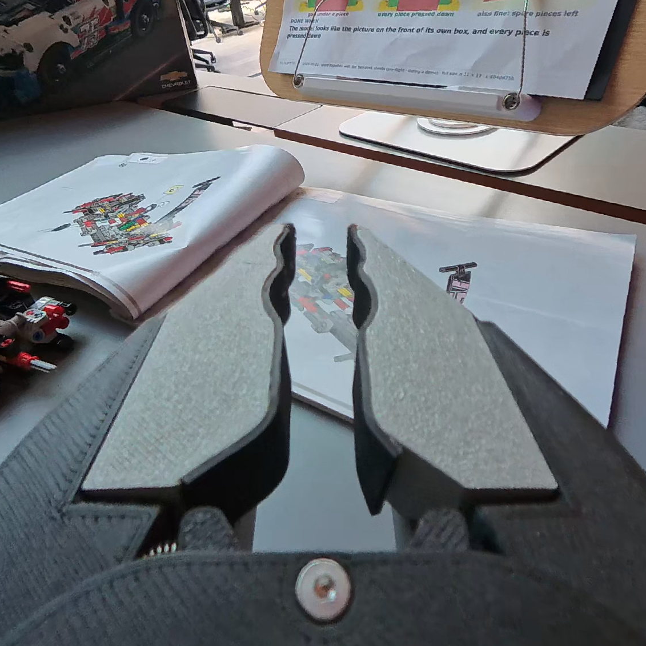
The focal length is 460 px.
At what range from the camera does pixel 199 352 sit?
87 mm

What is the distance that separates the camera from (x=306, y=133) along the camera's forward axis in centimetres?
50.4

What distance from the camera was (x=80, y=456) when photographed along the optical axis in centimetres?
7.0

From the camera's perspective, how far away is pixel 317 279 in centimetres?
29.0

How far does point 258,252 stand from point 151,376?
0.05 metres

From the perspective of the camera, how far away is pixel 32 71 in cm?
64.6

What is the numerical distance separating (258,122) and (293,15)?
163mm

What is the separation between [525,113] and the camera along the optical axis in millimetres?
303

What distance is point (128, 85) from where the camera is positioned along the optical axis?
2.249 ft

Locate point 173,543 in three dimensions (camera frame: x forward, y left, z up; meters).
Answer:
(0.066, 0.020, -0.029)

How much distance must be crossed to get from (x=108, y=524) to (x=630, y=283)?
291 millimetres

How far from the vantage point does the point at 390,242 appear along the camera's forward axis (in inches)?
12.25

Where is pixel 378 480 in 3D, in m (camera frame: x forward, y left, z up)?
(0.077, -0.009, -0.024)

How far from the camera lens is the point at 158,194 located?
0.37 m

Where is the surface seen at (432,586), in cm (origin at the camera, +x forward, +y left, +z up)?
(5.4, -1.2, -2.8)
